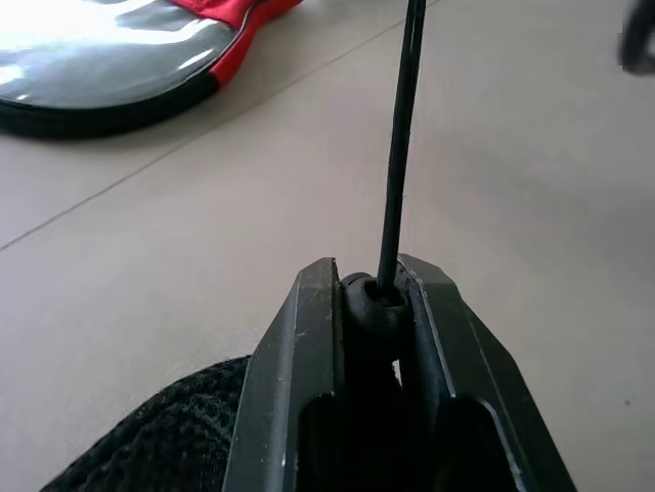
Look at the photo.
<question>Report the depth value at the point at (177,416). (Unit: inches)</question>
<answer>4.2</answer>
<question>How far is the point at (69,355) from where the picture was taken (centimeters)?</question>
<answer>15.0</answer>
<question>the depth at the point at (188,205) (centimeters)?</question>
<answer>20.2</answer>
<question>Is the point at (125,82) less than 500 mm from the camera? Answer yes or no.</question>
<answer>Yes.</answer>
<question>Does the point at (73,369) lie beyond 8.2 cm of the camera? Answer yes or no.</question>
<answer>Yes.</answer>
